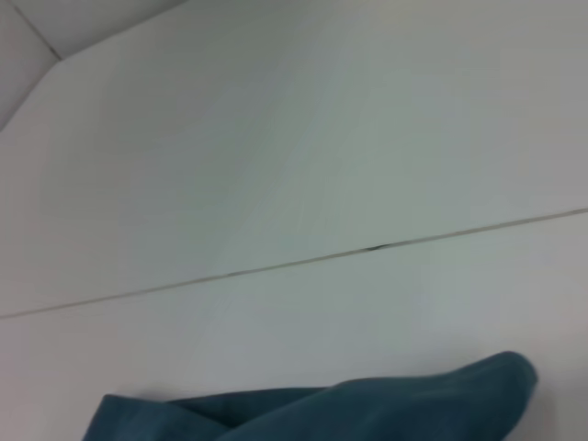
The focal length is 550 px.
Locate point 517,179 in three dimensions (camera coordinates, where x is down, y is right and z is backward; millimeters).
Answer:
(-26, 132, -338)

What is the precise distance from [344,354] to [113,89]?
2.049 ft

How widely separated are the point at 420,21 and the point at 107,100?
0.461 m

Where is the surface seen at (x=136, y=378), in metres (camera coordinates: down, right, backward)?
(0.106, -0.111, -0.381)

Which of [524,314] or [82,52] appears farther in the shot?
[82,52]

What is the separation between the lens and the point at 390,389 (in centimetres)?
27.2

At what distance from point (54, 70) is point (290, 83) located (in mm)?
646

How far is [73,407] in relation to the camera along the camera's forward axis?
39.3 centimetres

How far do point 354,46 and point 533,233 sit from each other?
30.8 centimetres

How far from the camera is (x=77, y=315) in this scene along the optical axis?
46.5cm

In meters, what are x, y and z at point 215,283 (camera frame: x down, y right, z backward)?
(0.044, -0.062, -0.408)

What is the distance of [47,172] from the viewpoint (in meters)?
0.711

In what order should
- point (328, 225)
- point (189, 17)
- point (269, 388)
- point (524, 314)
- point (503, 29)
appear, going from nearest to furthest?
point (524, 314)
point (269, 388)
point (328, 225)
point (503, 29)
point (189, 17)

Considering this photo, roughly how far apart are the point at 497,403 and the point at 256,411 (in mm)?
132

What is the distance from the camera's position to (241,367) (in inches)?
13.50

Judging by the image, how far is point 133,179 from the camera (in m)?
0.583

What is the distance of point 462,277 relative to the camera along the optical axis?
31.0 cm

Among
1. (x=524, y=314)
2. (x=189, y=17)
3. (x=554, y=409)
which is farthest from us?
(x=189, y=17)

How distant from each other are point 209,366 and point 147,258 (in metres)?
0.149

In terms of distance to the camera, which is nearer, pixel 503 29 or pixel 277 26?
pixel 503 29

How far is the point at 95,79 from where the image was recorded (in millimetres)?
868

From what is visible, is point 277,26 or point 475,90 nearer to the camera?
point 475,90

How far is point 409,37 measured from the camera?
50.8 centimetres
